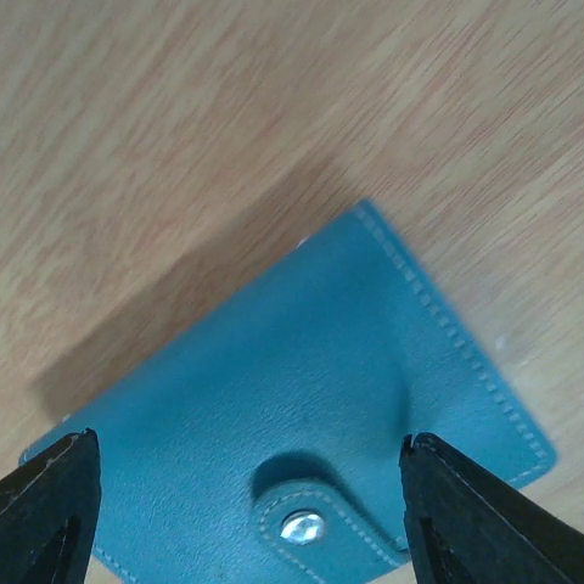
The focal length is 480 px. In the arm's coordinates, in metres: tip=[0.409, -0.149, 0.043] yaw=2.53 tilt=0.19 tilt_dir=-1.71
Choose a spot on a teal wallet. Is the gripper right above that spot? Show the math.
Teal wallet: at (252, 441)
Where the gripper would land: (254, 429)
Gap right in the picture ~ 0.000 m
Gap up in the picture ~ -0.004 m
Picture right, in the arm's axes = (cos(yaw), sin(yaw)) = (cos(2.53), sin(2.53)) = (-0.819, 0.574)
Picture up, in the arm's axes = (-sin(yaw), cos(yaw)) = (-0.574, -0.819)
Move = gap right * picture right + gap up * picture up = 0.000 * (-0.819, 0.574) + (-0.004) * (-0.574, -0.819) = (0.002, 0.003) m
New position = tip + move = (0.409, -0.149) + (0.002, 0.003) = (0.411, -0.146) m
Length of the move = sqrt(0.002**2 + 0.003**2) = 0.004 m
Lined up (within 0.02 m)? 0.004 < 0.02, so yes
